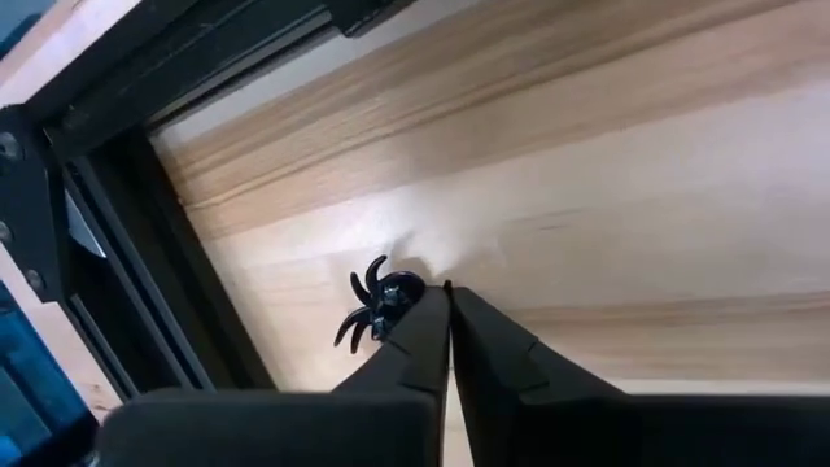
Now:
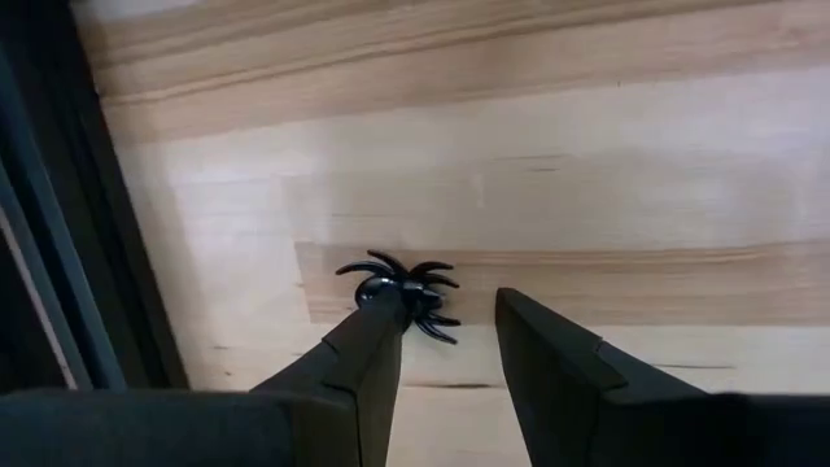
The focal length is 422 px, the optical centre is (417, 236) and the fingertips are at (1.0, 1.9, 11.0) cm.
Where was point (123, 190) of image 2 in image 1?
[214, 275]
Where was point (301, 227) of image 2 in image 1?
[348, 296]
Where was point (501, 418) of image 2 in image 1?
out of view
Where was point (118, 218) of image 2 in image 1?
[213, 300]
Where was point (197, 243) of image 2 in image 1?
[273, 313]
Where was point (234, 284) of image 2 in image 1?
[307, 343]
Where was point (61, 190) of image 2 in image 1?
[158, 280]
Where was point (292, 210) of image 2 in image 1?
[338, 282]
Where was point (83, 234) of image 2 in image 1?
[182, 309]
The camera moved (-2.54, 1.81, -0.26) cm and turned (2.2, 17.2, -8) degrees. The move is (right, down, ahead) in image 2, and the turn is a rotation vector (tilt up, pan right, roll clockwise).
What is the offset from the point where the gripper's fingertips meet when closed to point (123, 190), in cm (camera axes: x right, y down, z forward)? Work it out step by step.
Same point in image 1: (214, 275)
Lens distortion: small
Without the rotation = (214, 275) rotated by (-2.2, -17.2, 8) degrees = (18, 257)
Parallax in x = 18 - 123 = -105 px
Pixels from centre = 18 - 417 = -399 px
Depth = (focal length × move right - pixels from centre × move ahead) / parallax = (422 × (-2.54) - (-399) × (-0.26)) / (-105) = (-1071.88 - 103.74) / (-105) = -1175.62 / (-105) = 11.2 cm
Right of the camera = (x - centre x) × depth / focal length = (123 - 417) × 11.2 / 422 = -7.8 cm
Down from the camera = (y - centre y) × depth / focal length = (190 - 236) × 11.2 / 422 = -1.2 cm
From the fingertips = (right, down, depth) - fingertips = (-7.8, -1.2, 11.2) - (1.0, 1.9, 11.0) = (-8.8, -3.1, 0.2) cm
Between the fingers? no
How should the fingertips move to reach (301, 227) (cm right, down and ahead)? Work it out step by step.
Same point in image 1: (348, 296)
Lens distortion: small
Without the rotation = (348, 296) rotated by (-2.2, -17.2, 8) degrees = (196, 299)
Parallax in x = 196 - 301 = -105 px
Pixels from centre = 196 - 417 = -221 px
Depth = (focal length × move right - pixels from centre × move ahead) / parallax = (422 × (-2.54) - (-221) × (-0.26)) / (-105) = (-1071.88 - 57.46) / (-105) = -1129.34 / (-105) = 10.8 cm
Right of the camera = (x - centre x) × depth / focal length = (301 - 417) × 10.8 / 422 = -3.0 cm
Down from the camera = (y - centre y) × depth / focal length = (227 - 236) × 10.8 / 422 = -0.2 cm
From the fingertips = (right, down, depth) - fingertips = (-3.0, -0.2, 10.8) - (1.0, 1.9, 11.0) = (-4.0, -2.1, -0.2) cm
Between the fingers? no
